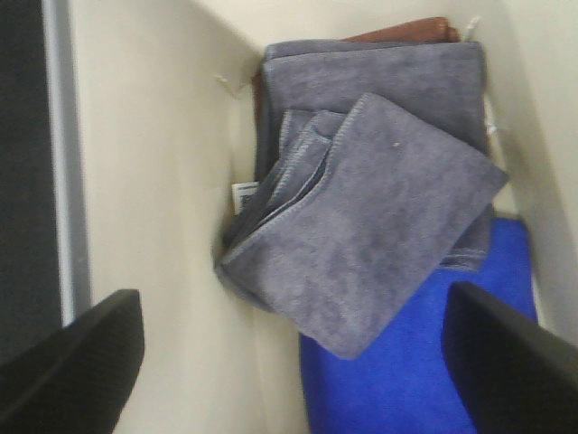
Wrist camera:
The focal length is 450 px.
3D distance between the spot at column 468, row 243 and the spot at column 454, row 327: 0.216 m
dist the spot at column 330, row 95 to the blue towel near column 424, row 371: 0.209 m
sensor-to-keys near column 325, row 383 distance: not found
